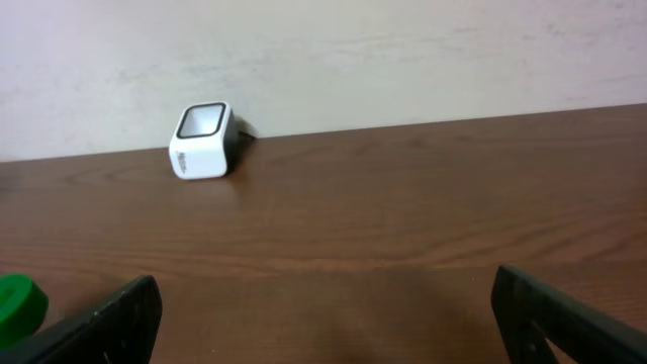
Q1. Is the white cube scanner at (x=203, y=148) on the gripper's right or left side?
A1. Left.

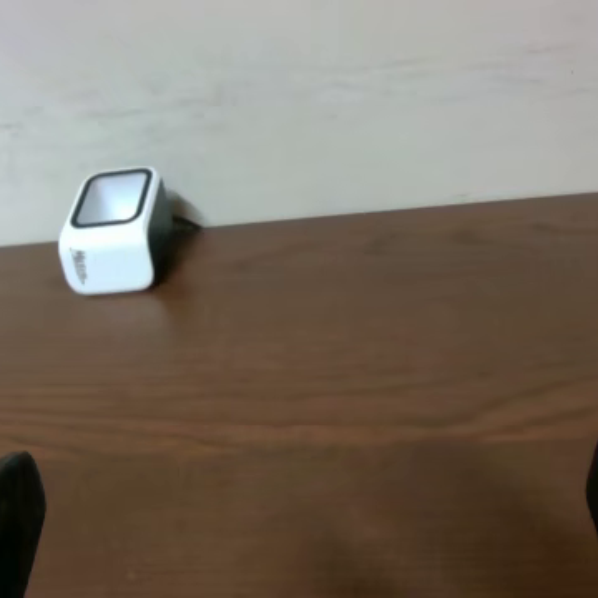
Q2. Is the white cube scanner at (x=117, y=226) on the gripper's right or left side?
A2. Left.

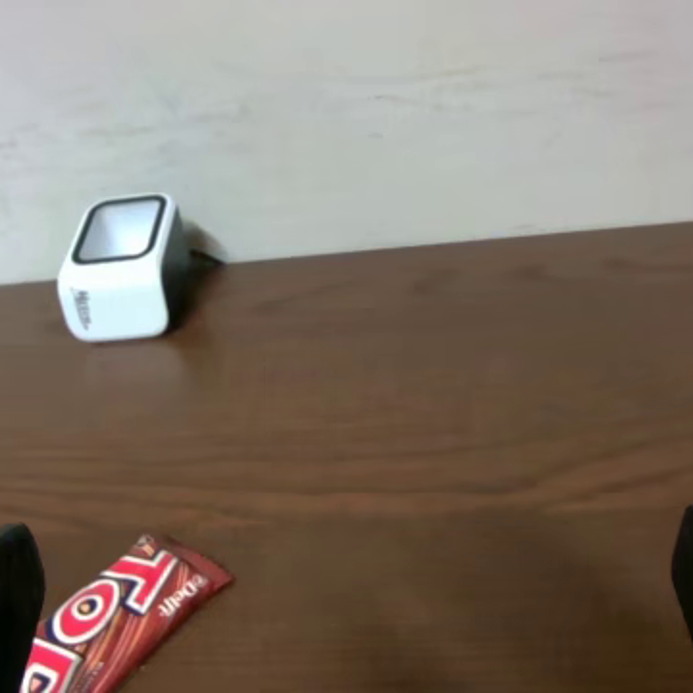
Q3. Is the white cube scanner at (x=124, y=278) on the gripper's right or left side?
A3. Left.

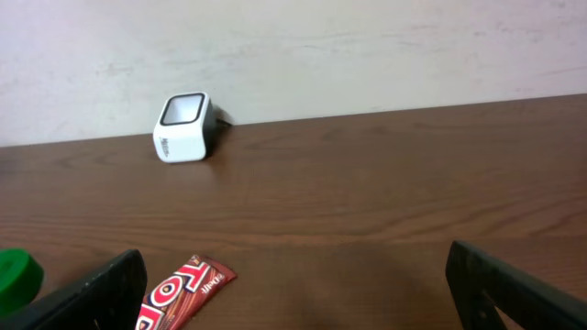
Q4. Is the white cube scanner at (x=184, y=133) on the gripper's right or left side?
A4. Left.

